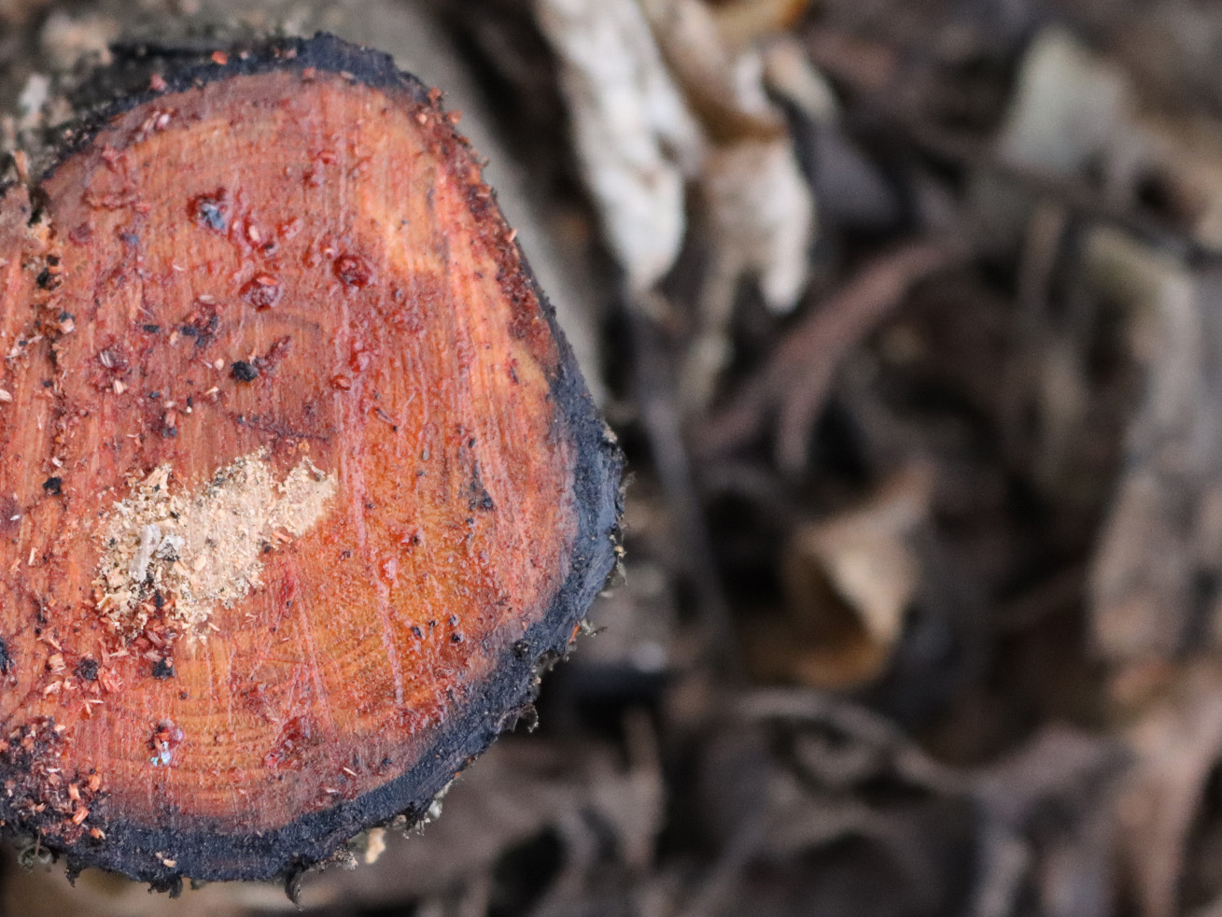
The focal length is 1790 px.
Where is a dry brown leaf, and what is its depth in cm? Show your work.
Location: (1168, 456)
Endpoints: (1145, 679), (1178, 261)
Apparent span = √((1178 − 1145)² + (679 − 261)²) = 419 px
Physical span ≈ 4.7 cm
Distance from the camera = focal length × physical span ÷ apparent span = 1790 × 4.7 ÷ 419 = 20.1 cm
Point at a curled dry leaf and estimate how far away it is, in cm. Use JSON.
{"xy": [674, 122], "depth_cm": 16.8}
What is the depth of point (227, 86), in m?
0.121
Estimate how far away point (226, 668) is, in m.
0.120
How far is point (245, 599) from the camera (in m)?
0.120
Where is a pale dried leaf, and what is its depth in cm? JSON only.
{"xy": [615, 88], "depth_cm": 16.5}
